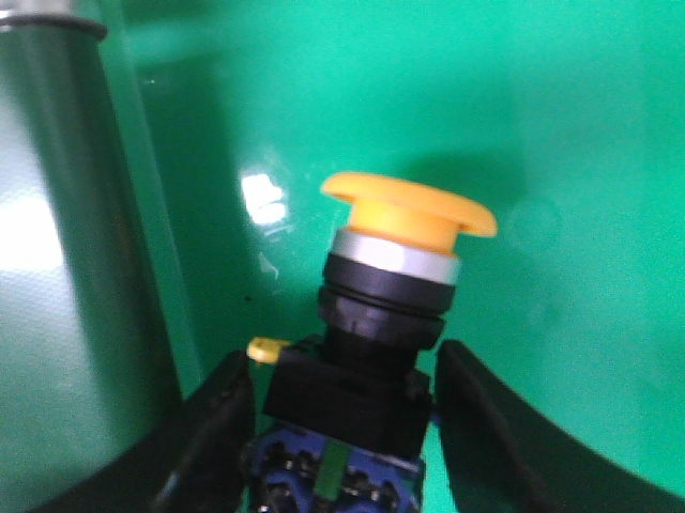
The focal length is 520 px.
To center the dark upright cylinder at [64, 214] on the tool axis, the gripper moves 5cm left and 4cm up.
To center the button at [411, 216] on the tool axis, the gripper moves 1cm right and 4cm up.
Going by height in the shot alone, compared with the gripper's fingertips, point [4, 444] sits lower.
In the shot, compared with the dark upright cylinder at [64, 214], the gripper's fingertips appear lower.
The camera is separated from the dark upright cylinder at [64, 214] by 10cm.
